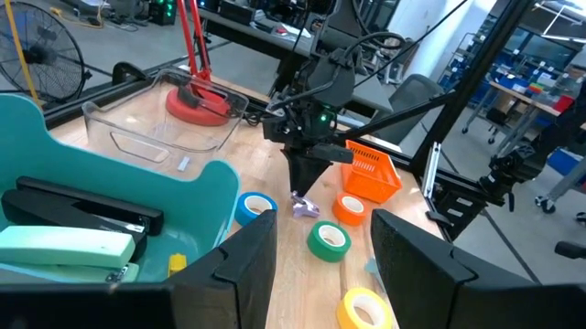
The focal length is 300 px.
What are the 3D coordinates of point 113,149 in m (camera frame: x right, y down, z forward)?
(-0.229, -0.022, 0.370)

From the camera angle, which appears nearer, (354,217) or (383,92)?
(354,217)

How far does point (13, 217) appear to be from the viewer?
0.996 ft

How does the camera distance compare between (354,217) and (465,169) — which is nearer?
(354,217)

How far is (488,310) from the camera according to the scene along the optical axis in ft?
0.166

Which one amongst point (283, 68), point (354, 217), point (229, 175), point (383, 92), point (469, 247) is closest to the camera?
point (229, 175)

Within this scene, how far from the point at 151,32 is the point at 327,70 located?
181.07 inches

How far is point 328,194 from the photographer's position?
58.2 centimetres

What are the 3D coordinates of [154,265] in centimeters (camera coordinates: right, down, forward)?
(-15.7, 11.0, 32.8)

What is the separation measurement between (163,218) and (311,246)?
206 millimetres

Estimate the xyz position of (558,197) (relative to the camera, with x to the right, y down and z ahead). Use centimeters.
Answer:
(301.0, 35.0, 334.6)

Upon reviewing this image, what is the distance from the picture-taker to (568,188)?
10.679ft

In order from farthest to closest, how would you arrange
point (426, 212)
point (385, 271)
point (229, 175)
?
point (426, 212), point (229, 175), point (385, 271)

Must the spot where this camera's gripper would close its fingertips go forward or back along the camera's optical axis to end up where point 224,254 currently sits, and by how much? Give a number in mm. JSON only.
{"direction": "back", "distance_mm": 39}

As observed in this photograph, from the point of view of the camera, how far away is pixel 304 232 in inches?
18.32

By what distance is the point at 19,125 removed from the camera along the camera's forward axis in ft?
1.010

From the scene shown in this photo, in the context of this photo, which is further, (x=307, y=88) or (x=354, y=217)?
(x=354, y=217)

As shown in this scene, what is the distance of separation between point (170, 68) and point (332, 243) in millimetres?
628

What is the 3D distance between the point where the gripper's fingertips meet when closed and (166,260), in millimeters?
292

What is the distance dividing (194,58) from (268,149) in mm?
256

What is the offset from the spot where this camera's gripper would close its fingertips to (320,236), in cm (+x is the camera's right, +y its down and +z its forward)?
(2.6, 8.2, 32.4)

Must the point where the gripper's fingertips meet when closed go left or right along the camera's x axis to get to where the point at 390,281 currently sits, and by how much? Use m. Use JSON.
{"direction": "right", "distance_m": 0.019}

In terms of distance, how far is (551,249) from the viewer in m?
2.678

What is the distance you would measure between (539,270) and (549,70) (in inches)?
140.77

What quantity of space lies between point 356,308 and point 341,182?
31.0 cm

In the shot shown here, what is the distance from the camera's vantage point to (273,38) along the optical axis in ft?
3.405

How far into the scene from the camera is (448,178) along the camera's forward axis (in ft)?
2.741
